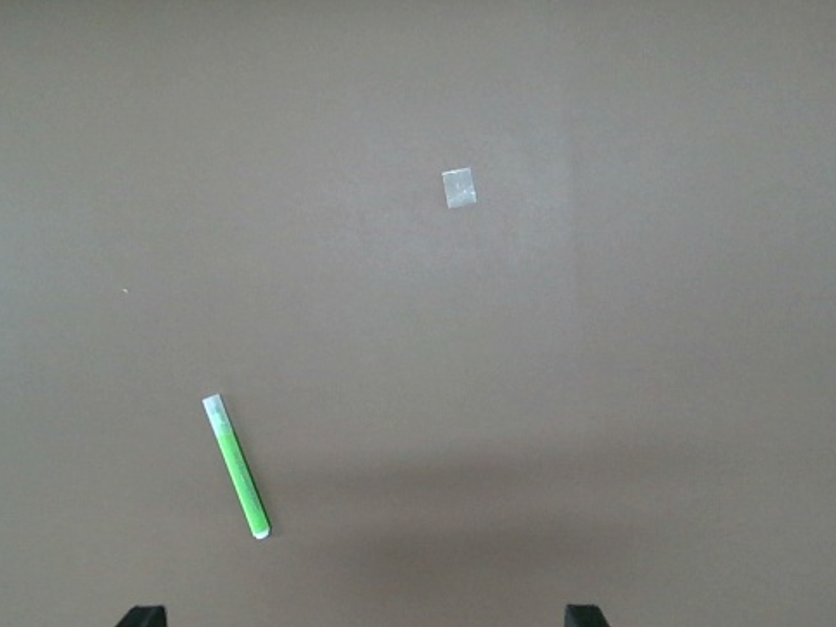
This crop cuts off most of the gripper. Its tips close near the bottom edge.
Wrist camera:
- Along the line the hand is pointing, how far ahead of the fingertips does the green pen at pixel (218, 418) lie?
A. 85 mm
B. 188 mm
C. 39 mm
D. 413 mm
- D. 413 mm
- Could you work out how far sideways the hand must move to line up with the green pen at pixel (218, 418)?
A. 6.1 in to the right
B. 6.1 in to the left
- B. 6.1 in to the left
